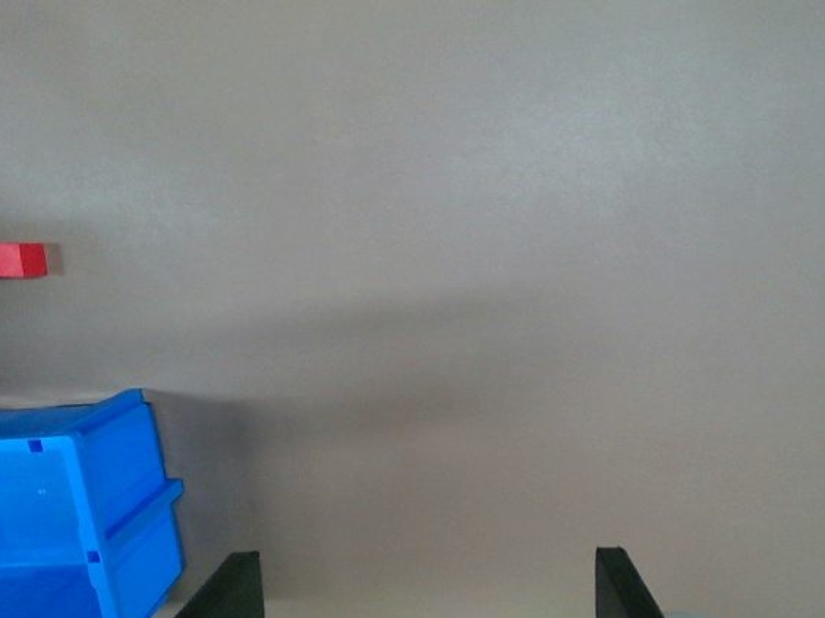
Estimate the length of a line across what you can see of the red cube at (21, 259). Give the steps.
Real size: about 3.8 cm
Edges: (21, 242), (21, 278)
Size in the image = 278 - 242 = 36 px
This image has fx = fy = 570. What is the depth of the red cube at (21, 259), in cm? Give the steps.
Depth = focal length * real size / size in the image = 570 * 3.8 / 36 = 60.2 cm
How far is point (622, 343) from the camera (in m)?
0.612
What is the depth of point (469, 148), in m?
0.571
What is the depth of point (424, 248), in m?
0.598
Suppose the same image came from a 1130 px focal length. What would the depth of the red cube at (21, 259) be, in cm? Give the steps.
Depth = focal length * real size / size in the image = 1130 * 3.8 / 36 = 119.3 cm
